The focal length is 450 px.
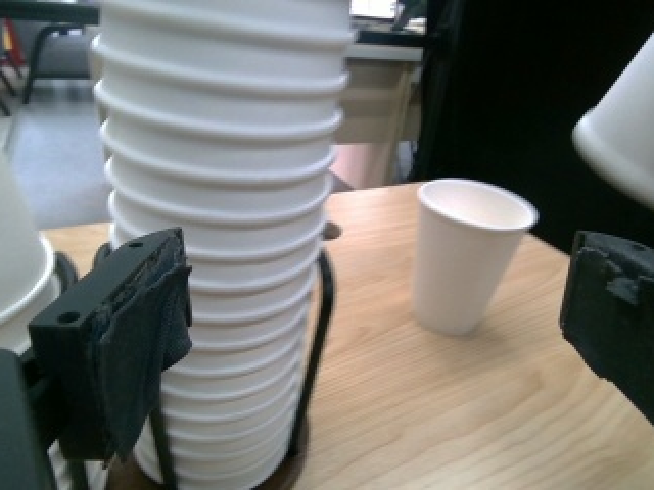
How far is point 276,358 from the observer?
19.2cm

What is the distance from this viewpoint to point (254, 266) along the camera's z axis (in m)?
0.159

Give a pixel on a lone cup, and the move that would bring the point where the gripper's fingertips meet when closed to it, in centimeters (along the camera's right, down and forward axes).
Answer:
(464, 254), offset (9.0, -0.1, 20.9)

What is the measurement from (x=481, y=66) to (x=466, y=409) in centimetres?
141.5

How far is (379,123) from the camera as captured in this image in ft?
6.446

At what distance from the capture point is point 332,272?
20.3 centimetres

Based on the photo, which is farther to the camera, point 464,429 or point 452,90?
point 452,90

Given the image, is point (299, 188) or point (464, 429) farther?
point (464, 429)

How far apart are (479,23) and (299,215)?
1.514 metres

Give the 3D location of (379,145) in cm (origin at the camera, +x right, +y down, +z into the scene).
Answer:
(24.7, -46.9, 209.9)

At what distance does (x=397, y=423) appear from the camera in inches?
11.26

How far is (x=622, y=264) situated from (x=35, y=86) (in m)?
4.148

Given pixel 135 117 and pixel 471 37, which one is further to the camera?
pixel 471 37

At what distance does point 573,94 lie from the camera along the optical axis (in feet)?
3.875

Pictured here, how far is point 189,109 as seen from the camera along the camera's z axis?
0.130 metres

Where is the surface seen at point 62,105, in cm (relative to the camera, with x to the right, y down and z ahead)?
(-180.3, -95.5, 302.0)

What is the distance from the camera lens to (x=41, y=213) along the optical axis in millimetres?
1753

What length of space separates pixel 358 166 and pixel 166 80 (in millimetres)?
2213
